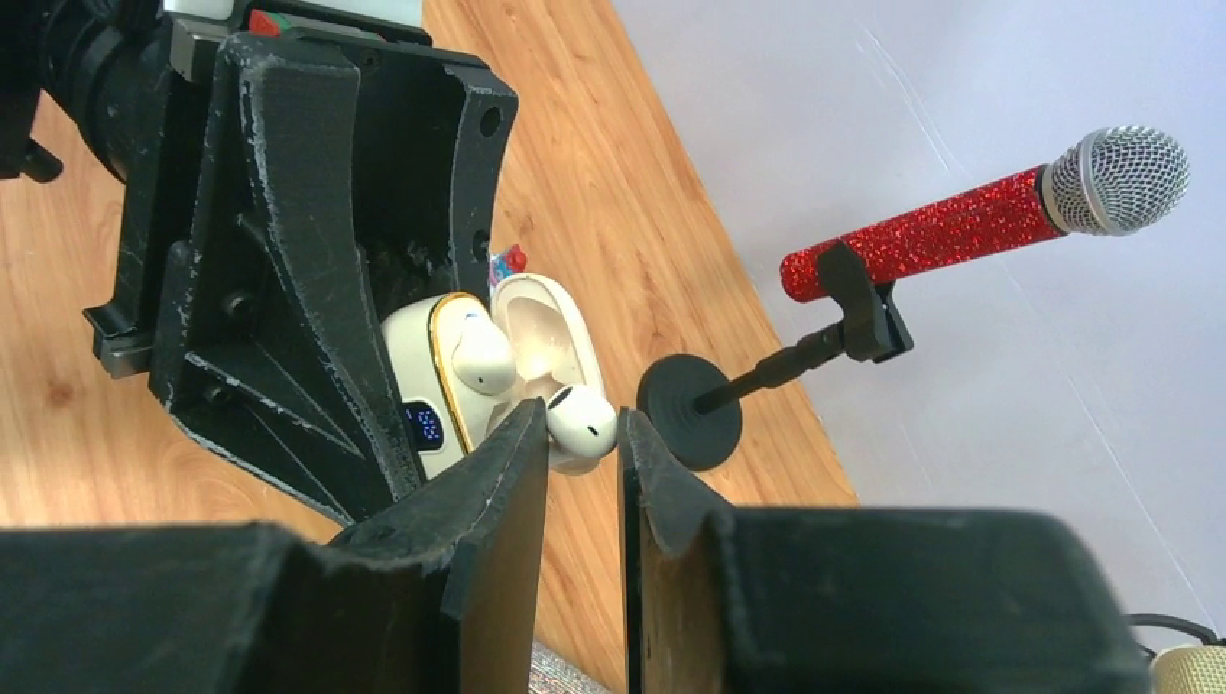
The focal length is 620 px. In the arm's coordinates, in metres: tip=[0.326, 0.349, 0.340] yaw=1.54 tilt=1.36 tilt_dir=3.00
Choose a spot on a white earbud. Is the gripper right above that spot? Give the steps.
White earbud: pixel (580, 415)
Where the gripper would land: (582, 418)
Error right in the image ≈ -0.005 m
Error up in the image ≈ -0.003 m
Image right, in the arm's axes = (cos(yaw), sin(yaw)) = (cos(1.54), sin(1.54)) = (0.031, 1.000)
Image up, in the arm's axes = (-sin(yaw), cos(yaw)) = (-1.000, 0.031)
Move = error right × image right + error up × image up = -0.005 × (0.031, 1.000) + (-0.003) × (-1.000, 0.031) = (0.003, -0.005) m
Goal = tip + move = (0.326, 0.349) + (0.003, -0.005) = (0.329, 0.344) m
Length of the move = √(0.003² + (-0.005)²) = 0.006 m
Lined up (within 0.02 m)? 0.006 < 0.02, so yes
